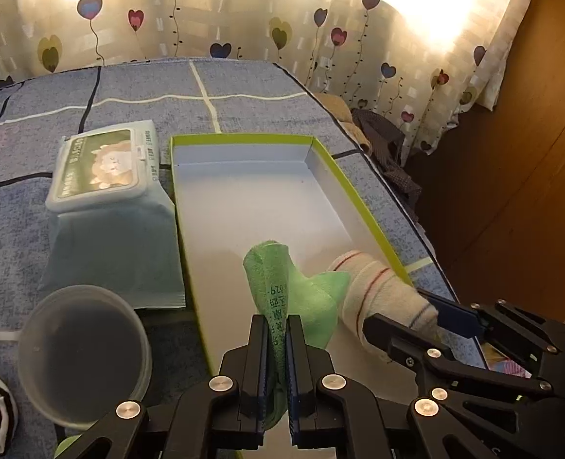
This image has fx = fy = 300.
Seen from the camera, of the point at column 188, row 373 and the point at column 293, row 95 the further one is the point at column 293, row 95.
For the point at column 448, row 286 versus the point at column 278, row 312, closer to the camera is the point at column 278, row 312.
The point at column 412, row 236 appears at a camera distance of 0.280m.
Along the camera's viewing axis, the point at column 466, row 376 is 0.099m out.
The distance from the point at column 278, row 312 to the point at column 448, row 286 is 0.216m.
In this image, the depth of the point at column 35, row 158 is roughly 0.235m.
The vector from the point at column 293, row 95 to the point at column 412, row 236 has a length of 0.286m.
